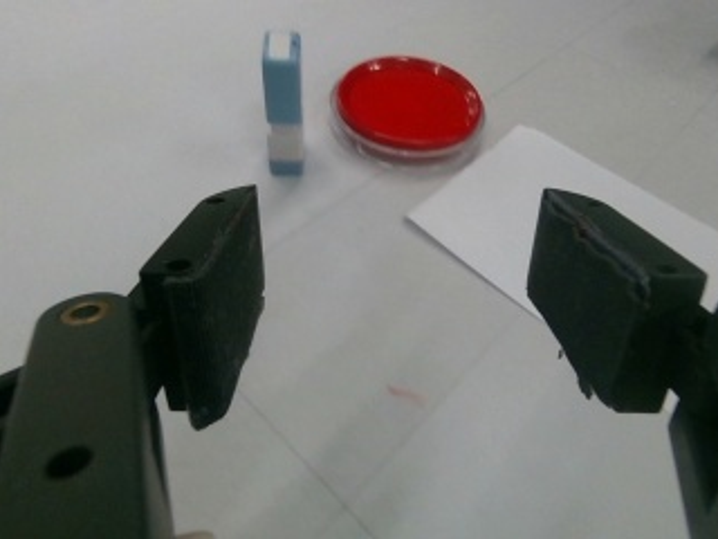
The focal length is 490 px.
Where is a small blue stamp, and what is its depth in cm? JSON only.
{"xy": [281, 102], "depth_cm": 19.6}
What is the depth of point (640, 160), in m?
0.26
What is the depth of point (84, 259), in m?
0.19
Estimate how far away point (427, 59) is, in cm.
29.8
